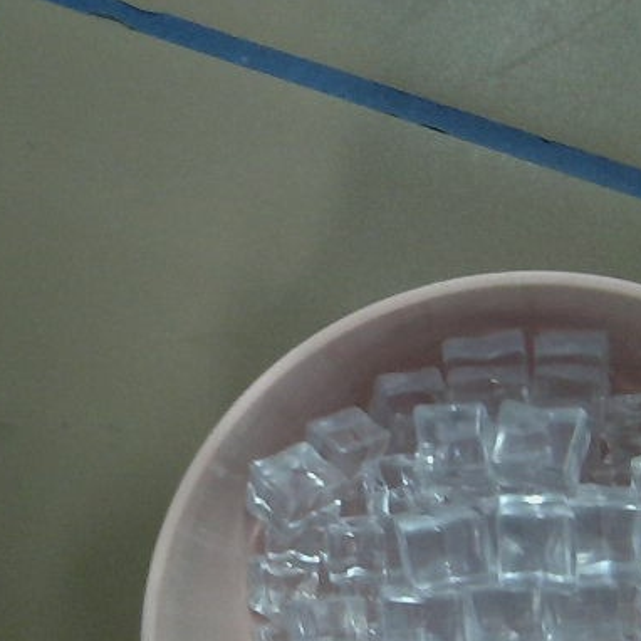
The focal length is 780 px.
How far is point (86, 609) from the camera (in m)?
0.31
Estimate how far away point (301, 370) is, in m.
0.21
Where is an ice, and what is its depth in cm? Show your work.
Position in the image: (346, 437)
Endpoints: (323, 417), (371, 457)
Apparent size = sqrt((371 - 323)^2 + (457 - 417)^2) = 62 px
True size: about 2.1 cm
Distance from the camera = focal length * true size / apparent size = 780 * 2.1 / 62 = 26.4 cm
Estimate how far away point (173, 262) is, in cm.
30.7
